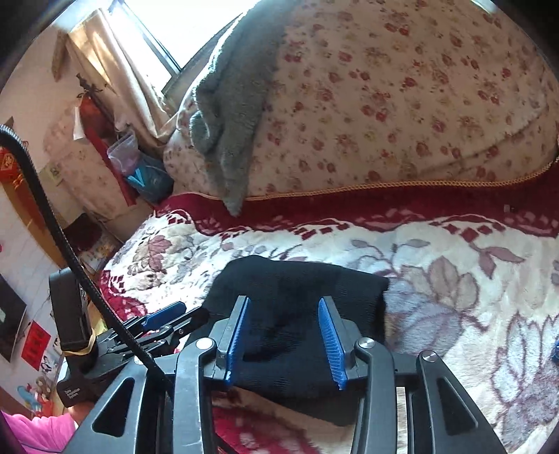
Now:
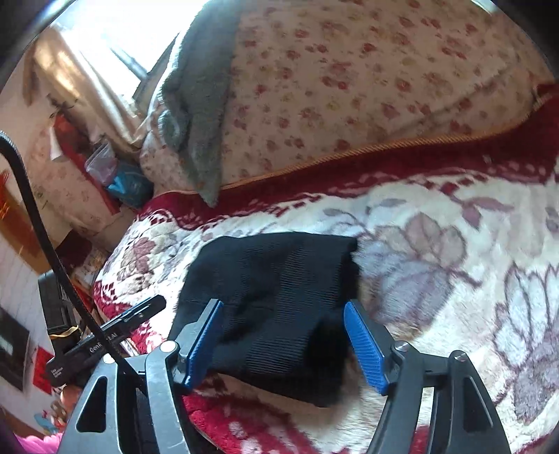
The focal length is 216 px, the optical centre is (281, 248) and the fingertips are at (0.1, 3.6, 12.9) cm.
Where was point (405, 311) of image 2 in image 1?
[421, 348]
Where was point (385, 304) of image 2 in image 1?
[404, 339]
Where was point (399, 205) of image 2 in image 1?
[424, 246]
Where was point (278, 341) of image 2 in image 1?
[303, 364]
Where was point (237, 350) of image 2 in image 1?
[260, 367]
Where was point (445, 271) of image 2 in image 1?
[459, 315]
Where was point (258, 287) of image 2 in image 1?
[287, 311]
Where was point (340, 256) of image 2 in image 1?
[373, 294]
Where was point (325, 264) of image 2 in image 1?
[359, 300]
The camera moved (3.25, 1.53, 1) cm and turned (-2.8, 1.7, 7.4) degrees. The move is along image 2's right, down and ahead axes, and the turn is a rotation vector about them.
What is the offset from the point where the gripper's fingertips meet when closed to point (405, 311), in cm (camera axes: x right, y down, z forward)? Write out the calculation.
Match in image 1: (421, 348)
Lens distortion: too large to triangulate
Depth by eye: about 14.7 cm
Right of the camera: about 9.9 cm
Down from the camera: about 5.1 cm
From the fingertips = (right, down, depth) - fingertips = (9.9, 5.1, 14.7) - (0.1, 3.6, 12.9) = (9.8, 1.5, 1.8) cm
Between the fingers? no
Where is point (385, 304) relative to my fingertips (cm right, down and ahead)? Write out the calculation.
Match in image 1: (404, 339)
Lens distortion: too large to triangulate
Depth by eye: about 16.2 cm
Right of the camera: about 8.7 cm
Down from the camera: about 4.7 cm
From the fingertips = (right, down, depth) - fingertips = (8.7, 4.7, 16.2) - (0.1, 3.6, 12.9) = (8.6, 1.1, 3.3) cm
Between the fingers? no
